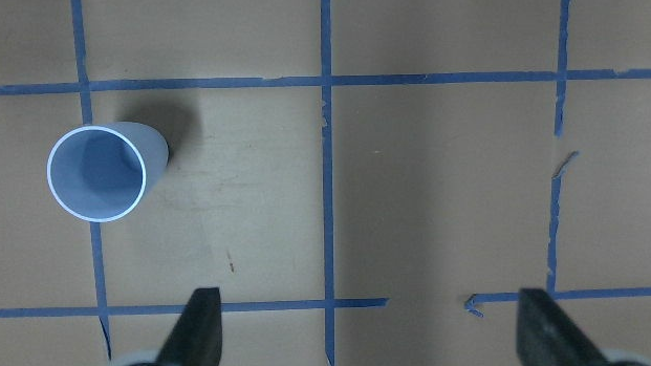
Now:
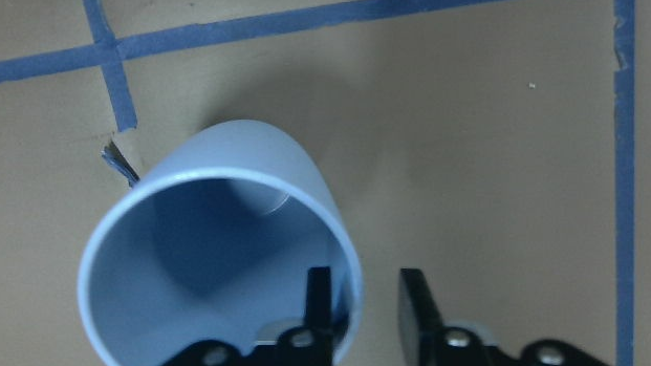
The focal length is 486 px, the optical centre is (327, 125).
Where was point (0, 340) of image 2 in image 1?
[3, 224]
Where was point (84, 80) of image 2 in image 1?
[70, 98]
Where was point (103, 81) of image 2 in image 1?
[79, 99]
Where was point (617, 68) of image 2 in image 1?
[323, 125]
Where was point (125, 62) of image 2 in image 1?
[91, 92]
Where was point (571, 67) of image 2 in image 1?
[301, 121]
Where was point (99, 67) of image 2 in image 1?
[78, 93]
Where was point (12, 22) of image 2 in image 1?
[42, 67]
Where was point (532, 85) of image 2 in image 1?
[282, 127]
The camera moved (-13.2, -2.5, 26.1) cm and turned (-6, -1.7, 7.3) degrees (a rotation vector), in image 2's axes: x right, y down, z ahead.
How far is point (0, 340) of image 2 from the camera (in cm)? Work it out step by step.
Match in image 1: (3, 224)
Lens distortion: small
Corrected for the turn = (3, 224) rotated by (6, 1.7, -7.3) degrees = (41, 208)
Parallax in y = 208 - 340 = -132 px
Pixels from centre = 208 - 125 = 83 px
Depth = (focal length · move down - pixels from centre · move ahead) / parallax = (486 · (-2.5) - 83 · 26.1) / (-132) = (-1215 - 2166.3) / (-132) = -3381.3 / (-132) = 25.6 cm
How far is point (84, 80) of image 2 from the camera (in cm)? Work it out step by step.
Match in image 1: (70, 98)
Lens distortion: small
Corrected for the turn = (70, 98) rotated by (6, 1.7, -7.3) degrees = (82, 79)
Parallax in x = 82 - 84 = -2 px, too small to triangulate
Depth by eye ≈ 22.6 cm
